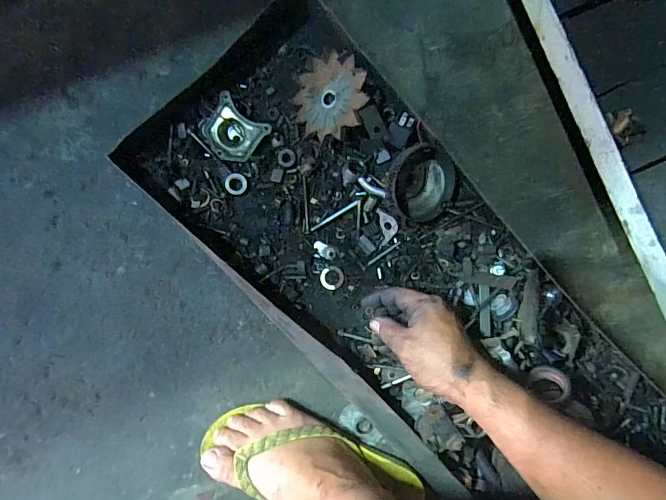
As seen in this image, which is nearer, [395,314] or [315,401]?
[395,314]

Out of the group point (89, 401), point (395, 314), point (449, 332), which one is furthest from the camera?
point (89, 401)

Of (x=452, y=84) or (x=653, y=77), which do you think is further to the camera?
(x=452, y=84)

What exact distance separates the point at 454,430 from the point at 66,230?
541mm

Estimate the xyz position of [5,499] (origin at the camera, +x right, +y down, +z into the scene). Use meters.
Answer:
(-0.414, 0.316, 0.539)

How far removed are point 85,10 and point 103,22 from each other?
0.92 inches

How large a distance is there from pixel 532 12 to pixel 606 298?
0.377 metres

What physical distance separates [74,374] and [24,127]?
0.329 m

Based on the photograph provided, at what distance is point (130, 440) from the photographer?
0.546m

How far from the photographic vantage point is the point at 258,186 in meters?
0.551

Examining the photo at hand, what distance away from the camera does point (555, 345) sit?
21.00 inches

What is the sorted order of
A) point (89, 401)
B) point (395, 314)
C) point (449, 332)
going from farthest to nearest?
1. point (89, 401)
2. point (395, 314)
3. point (449, 332)

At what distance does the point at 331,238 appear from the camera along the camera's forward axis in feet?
1.814

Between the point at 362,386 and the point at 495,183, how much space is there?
319mm

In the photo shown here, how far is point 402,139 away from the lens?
1.734 ft

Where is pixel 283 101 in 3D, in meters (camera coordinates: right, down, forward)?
(-0.064, -0.192, 0.552)

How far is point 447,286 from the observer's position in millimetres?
542

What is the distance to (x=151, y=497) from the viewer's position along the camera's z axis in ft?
1.785

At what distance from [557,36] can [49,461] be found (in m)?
0.780

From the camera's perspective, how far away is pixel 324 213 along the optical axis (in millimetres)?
549

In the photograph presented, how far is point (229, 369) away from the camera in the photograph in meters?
0.559

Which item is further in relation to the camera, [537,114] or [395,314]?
[537,114]

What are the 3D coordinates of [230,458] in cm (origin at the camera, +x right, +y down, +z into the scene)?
(-12.1, 24.6, 50.3)
